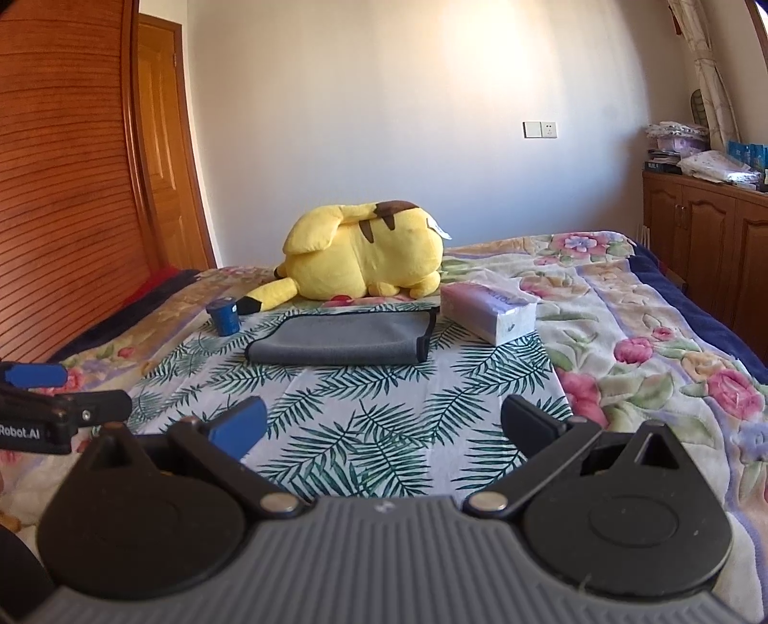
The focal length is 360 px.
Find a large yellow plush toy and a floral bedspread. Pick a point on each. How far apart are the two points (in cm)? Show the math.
Large yellow plush toy: pixel (377, 250), depth ≈ 78.1 cm
Floral bedspread: pixel (628, 360), depth ≈ 44.2 cm
Difference in the image plane ≈ 43.8 cm
Depth difference = 78.1 − 44.2 = 33.9 cm
Total distance = √(difference in the image plane² + depth difference²) = √(43.8² + 33.9²) = 55.4 cm
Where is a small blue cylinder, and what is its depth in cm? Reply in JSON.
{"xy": [222, 310], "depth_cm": 64.0}
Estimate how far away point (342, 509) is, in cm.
5.4
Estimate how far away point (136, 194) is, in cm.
85.4
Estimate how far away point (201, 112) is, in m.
1.635
